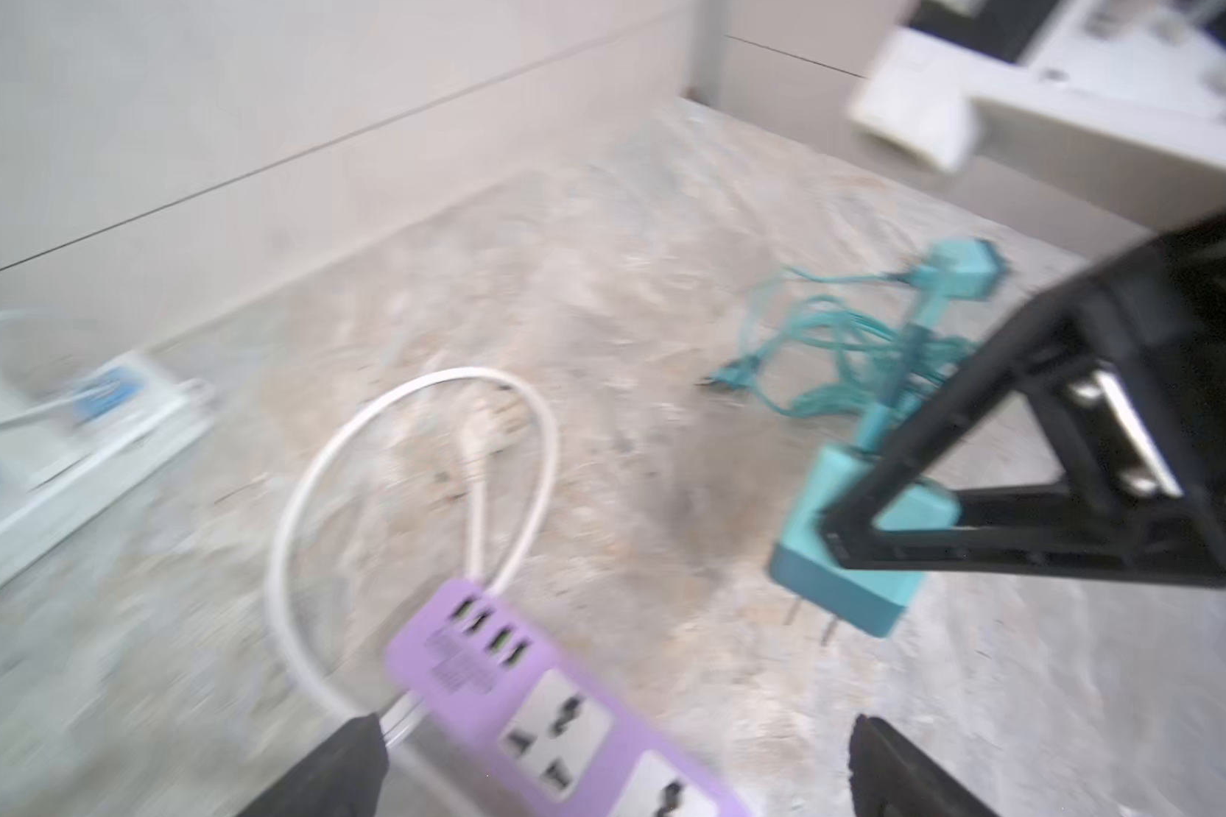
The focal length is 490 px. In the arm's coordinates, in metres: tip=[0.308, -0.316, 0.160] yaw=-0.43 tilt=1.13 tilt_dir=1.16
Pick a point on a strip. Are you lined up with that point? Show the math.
Strip: at (574, 738)
Where the gripper would land, going straight down: (618, 810)
Error right in the image ≈ -0.018 m
Error up in the image ≈ 0.023 m
Image right, in the arm's axes = (cos(yaw), sin(yaw)) = (cos(-0.43), sin(-0.43)) = (0.909, -0.417)
Image up, in the arm's axes = (-sin(yaw), cos(yaw)) = (0.417, 0.909)
Move = error right × image right + error up × image up = -0.018 × (0.909, -0.417) + 0.023 × (0.417, 0.909) = (-0.007, 0.028) m
New position = tip + move = (0.308, -0.316) + (-0.007, 0.028) = (0.301, -0.288) m
Length of the move = √((-0.007)² + 0.028²) = 0.029 m
Lined up (within 0.02 m)? 0.029 ≥ 0.02, so no
